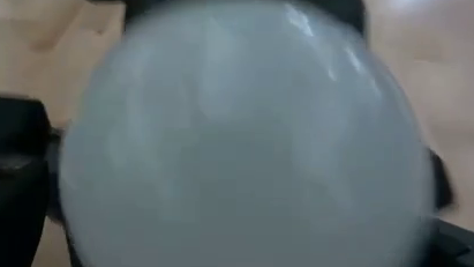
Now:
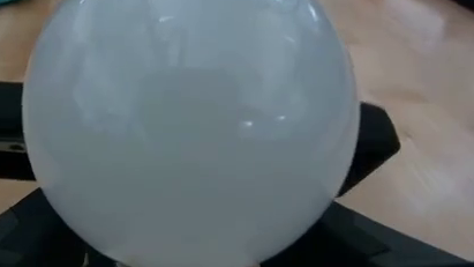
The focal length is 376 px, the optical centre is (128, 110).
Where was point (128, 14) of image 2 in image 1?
moved
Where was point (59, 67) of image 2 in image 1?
moved
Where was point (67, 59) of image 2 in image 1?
moved
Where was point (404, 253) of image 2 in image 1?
on the gripper
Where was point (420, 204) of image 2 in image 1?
out of view
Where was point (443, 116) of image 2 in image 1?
out of view
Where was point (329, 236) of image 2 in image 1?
on the gripper
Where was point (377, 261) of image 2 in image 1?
on the gripper
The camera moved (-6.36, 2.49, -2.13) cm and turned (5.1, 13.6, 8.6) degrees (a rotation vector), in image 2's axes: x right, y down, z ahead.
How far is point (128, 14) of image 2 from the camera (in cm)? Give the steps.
Same point in image 1: it moved, so can't triangulate
Depth by eye ≈ 6.3 cm
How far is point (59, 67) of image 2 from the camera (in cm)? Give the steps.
Same point in image 1: it moved, so can't triangulate
Depth by eye ≈ 6.5 cm
